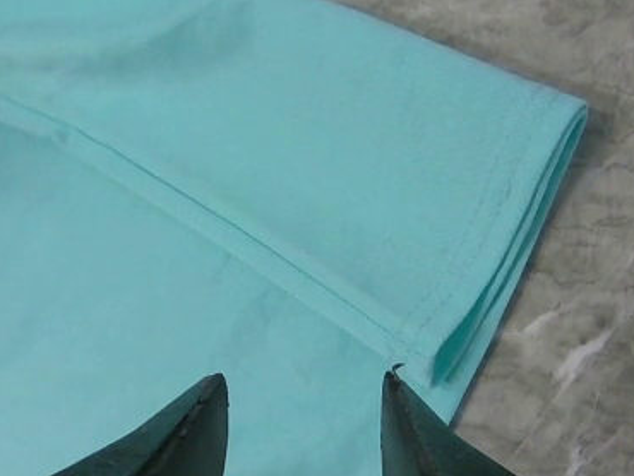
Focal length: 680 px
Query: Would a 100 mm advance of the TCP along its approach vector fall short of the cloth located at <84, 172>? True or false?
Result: true
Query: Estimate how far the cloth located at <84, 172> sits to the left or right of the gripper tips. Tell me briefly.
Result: Best guess: 99 mm left.
